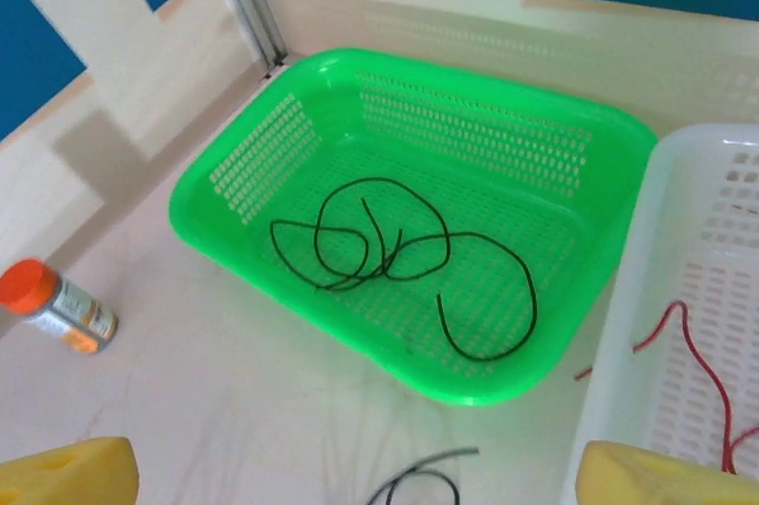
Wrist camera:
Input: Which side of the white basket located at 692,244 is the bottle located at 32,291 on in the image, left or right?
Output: Left.
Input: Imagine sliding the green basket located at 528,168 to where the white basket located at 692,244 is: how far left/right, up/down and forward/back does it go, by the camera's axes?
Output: Right by 10.7 cm, down by 7.4 cm, back by 6.4 cm.
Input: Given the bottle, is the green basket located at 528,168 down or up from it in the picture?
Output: Up.
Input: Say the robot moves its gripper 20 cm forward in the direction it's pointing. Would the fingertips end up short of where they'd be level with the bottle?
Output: Yes.
